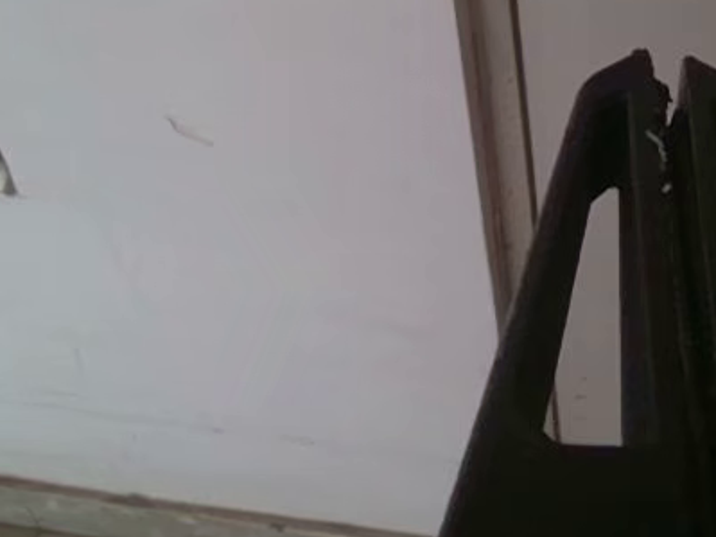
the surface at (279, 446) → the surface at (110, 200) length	32 cm
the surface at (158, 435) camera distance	124 cm
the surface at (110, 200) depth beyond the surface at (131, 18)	15 cm
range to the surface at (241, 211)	96 cm
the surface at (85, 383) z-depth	120 cm
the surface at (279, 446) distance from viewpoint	119 cm
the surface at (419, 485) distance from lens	118 cm
